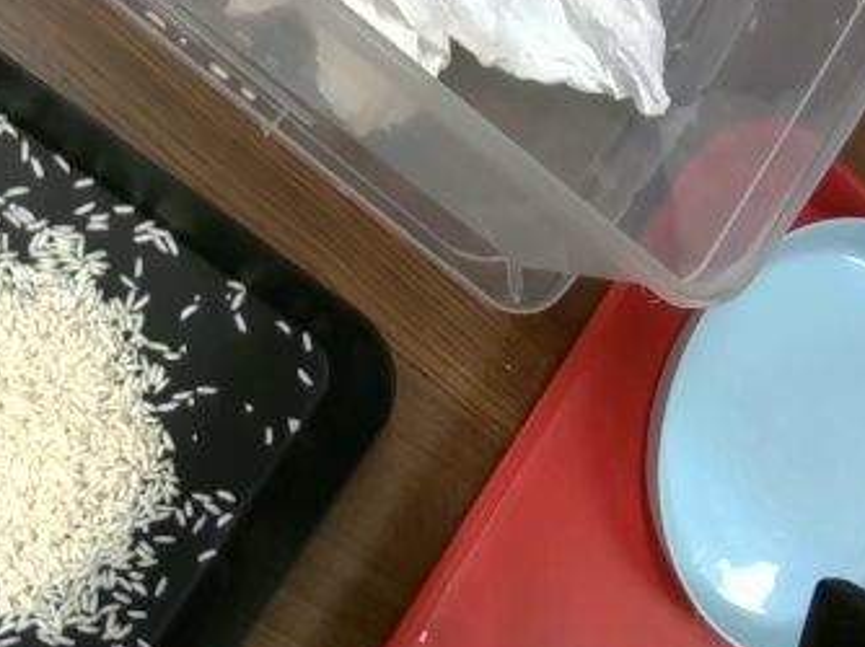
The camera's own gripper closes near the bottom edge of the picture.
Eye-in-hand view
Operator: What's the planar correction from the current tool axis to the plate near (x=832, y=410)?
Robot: Right 18.6cm, down 11.8cm.
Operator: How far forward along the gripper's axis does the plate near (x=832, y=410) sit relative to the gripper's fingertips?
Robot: ~23.7cm.
